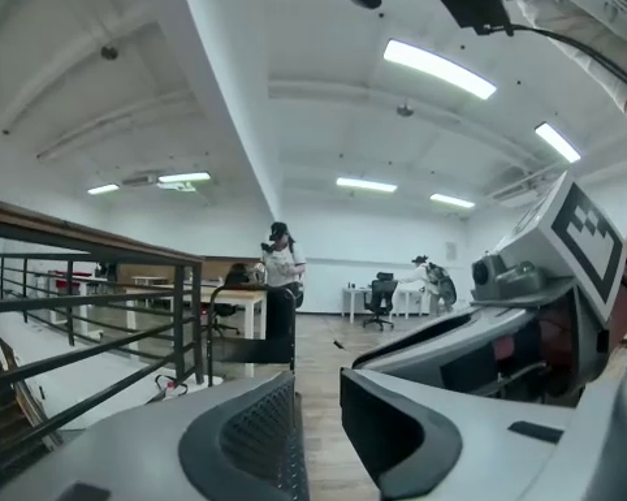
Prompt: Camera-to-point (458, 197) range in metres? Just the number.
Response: 4.01

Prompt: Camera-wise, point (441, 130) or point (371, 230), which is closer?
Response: point (441, 130)

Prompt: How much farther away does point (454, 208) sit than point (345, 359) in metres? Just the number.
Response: 3.07

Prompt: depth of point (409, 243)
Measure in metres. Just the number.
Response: 5.19

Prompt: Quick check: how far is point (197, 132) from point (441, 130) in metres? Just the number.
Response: 4.28

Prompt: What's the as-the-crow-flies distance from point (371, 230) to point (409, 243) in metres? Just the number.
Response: 1.17

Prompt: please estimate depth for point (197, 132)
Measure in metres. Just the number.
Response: 3.07

